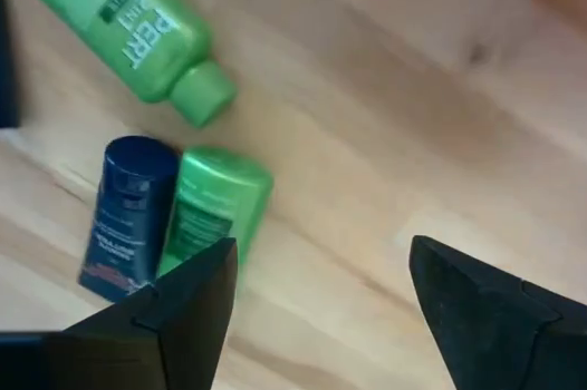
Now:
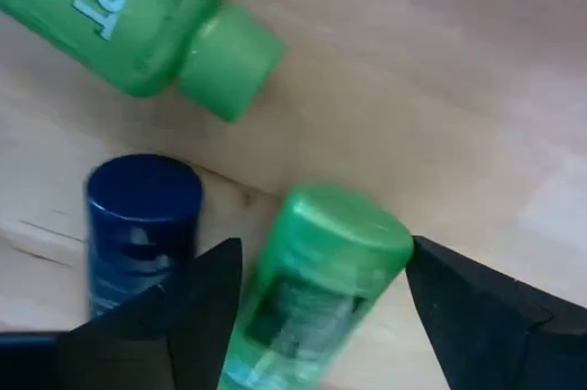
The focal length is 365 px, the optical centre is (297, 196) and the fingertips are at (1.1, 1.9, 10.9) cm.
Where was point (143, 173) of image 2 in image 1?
[143, 148]
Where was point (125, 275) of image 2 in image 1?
[118, 208]
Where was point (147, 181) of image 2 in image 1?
[144, 153]
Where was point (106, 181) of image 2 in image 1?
[120, 148]
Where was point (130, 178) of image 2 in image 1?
[134, 149]
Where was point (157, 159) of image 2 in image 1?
[154, 142]
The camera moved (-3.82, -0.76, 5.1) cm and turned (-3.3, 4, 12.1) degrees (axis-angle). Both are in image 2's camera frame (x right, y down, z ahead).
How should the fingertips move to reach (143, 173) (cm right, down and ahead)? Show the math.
Same point in image 1: (143, 148)
Lens distortion: small
Corrected for the turn = (143, 148) rotated by (3.3, -4, -12.1) degrees = (102, 162)
Disparity in x = 102 - 143 = -41 px
Pixels from centre = 102 - 297 = -195 px
Depth = (focal length × move right - pixels from centre × move ahead) / disparity = (365 × (-3.82) - (-195) × 5.1) / (-41) = (-1394.3 - (-994.5)) / (-41) = -399.8 / (-41) = 9.8 cm
Right of the camera = (x - centre x) × depth / focal length = (143 - 297) × 9.8 / 365 = -4.1 cm
Down from the camera = (y - centre y) × depth / focal length = (173 - 196) × 9.8 / 365 = -0.6 cm
Offset = (right, down, depth) - fingertips = (-4.1, -0.6, 9.8) - (1.1, 1.9, 10.9) = (-5.2, -2.5, -1.1) cm
Between the fingers? no
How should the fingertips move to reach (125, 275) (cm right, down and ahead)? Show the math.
Same point in image 1: (118, 208)
Lens distortion: small
Corrected for the turn = (118, 208) rotated by (3.3, -4, -12.1) degrees = (91, 228)
Disparity in y = 228 - 275 = -47 px
Pixels from centre = 228 - 196 = 32 px
Depth = (focal length × move down - pixels from centre × move ahead) / disparity = (365 × (-0.76) - 32 × 5.1) / (-47) = (-277.4 - 163.2) / (-47) = -440.6 / (-47) = 9.4 cm
Right of the camera = (x - centre x) × depth / focal length = (125 - 297) × 9.4 / 365 = -4.4 cm
Down from the camera = (y - centre y) × depth / focal length = (275 - 196) × 9.4 / 365 = 2.0 cm
Offset = (right, down, depth) - fingertips = (-4.4, 2.0, 9.4) - (1.1, 1.9, 10.9) = (-5.5, 0.1, -1.5) cm
Between the fingers? no
